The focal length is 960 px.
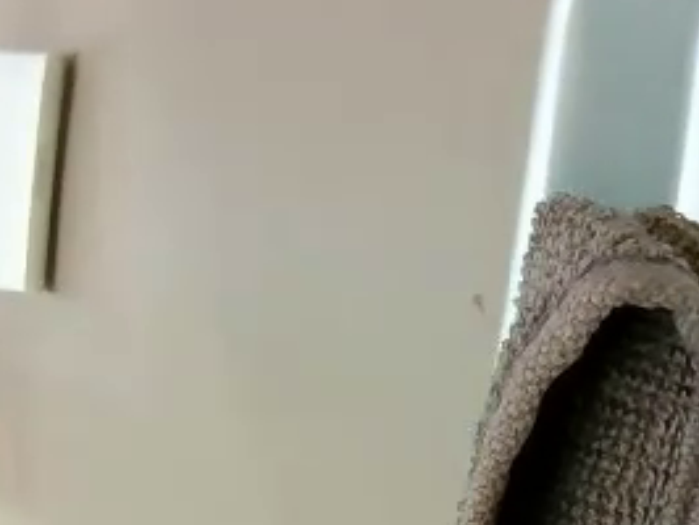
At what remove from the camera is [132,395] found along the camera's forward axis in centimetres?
33.6

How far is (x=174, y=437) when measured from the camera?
0.31 m

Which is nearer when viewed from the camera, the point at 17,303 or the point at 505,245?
the point at 505,245

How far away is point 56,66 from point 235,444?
0.21 m

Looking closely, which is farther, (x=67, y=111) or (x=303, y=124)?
(x=67, y=111)

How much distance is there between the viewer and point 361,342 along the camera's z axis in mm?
240

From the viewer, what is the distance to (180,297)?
12.35 inches

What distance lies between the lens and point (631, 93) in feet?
0.55

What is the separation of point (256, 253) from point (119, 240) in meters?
0.09

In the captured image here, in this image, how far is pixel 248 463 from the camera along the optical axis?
276 mm

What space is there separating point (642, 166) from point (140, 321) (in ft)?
0.69

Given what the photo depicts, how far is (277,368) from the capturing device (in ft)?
0.88

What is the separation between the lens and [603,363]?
0.358 feet

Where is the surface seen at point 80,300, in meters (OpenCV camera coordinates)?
(-0.109, 0.014, 0.379)

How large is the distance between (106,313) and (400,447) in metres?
0.17

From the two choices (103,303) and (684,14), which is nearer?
(684,14)

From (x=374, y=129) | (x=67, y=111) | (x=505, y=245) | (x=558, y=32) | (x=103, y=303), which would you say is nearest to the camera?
(x=558, y=32)

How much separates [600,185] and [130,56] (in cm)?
23.9

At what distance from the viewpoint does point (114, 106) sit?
0.37 meters

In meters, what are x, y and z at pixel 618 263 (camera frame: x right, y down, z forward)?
(0.030, 0.000, 0.105)

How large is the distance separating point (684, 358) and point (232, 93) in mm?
217

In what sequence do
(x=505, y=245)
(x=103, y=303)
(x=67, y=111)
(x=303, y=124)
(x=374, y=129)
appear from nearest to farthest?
(x=505, y=245), (x=374, y=129), (x=303, y=124), (x=103, y=303), (x=67, y=111)

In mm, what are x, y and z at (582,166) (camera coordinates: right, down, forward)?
(41, -18, 168)
